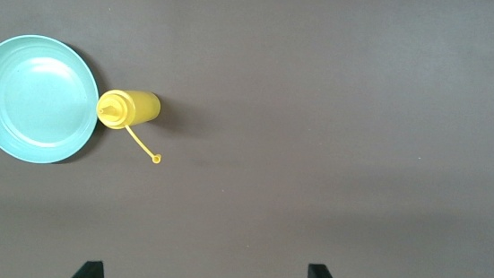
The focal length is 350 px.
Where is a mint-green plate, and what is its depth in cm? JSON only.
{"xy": [35, 99], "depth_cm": 55.6}
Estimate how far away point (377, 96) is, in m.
0.543
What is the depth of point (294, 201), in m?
0.572
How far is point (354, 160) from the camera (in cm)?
55.9
